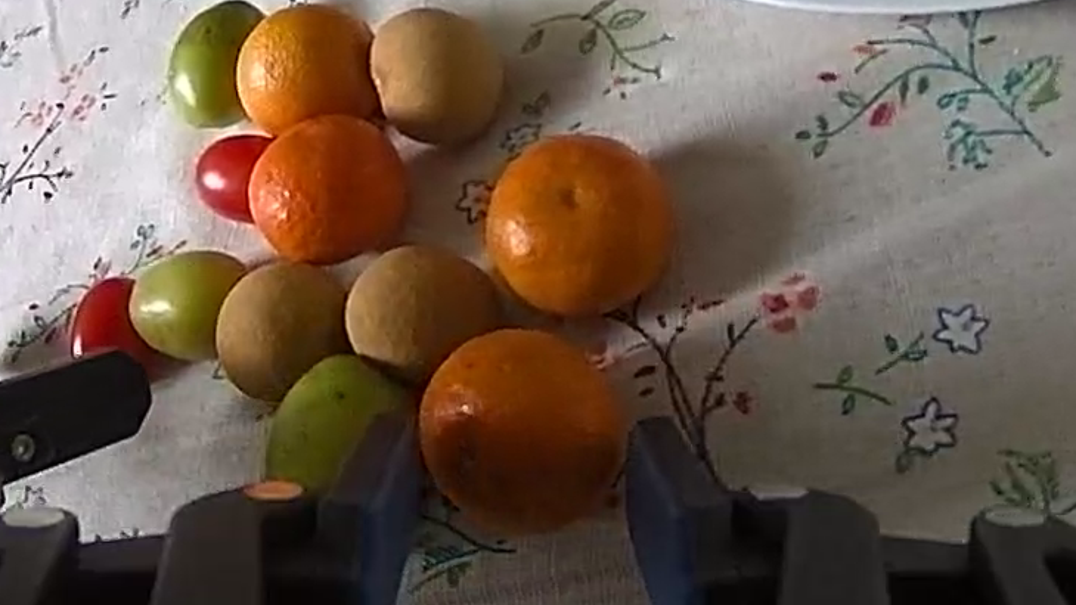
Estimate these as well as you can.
estimated width of the orange fruit at pixel (579, 222) = 3 cm
the orange fruit at pixel (579, 222) depth = 19 cm
